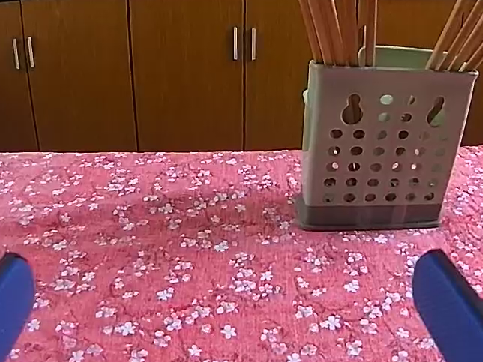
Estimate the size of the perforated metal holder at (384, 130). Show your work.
Actual size ≈ 15.2 cm
Edges: (378, 229), (394, 47)
Apparent size = √((394 − 378)² + (229 − 47)²) = 183 px
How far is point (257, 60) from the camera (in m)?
1.492
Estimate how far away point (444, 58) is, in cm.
30.7
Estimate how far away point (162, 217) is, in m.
0.382
